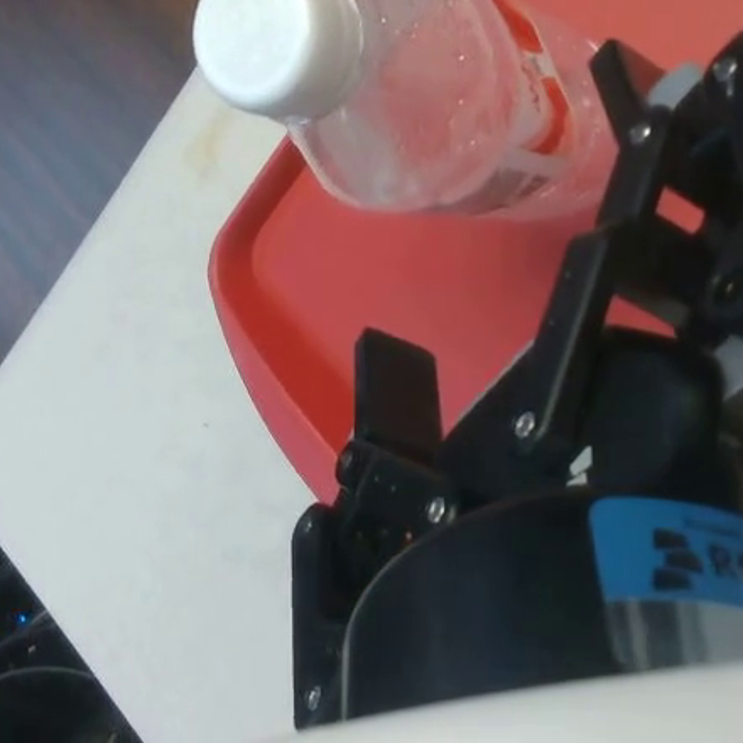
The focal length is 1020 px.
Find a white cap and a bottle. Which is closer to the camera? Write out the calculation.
White cap: at (277, 26), depth ~ 21.1 cm
Bottle: at (428, 93), depth ~ 24.5 cm
Compare the depths: 21.1 < 24.5
Closer: white cap
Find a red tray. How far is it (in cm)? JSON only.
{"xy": [306, 271], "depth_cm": 48.4}
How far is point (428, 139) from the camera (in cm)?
25.2
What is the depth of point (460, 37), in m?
0.248
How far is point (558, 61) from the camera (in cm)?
31.8
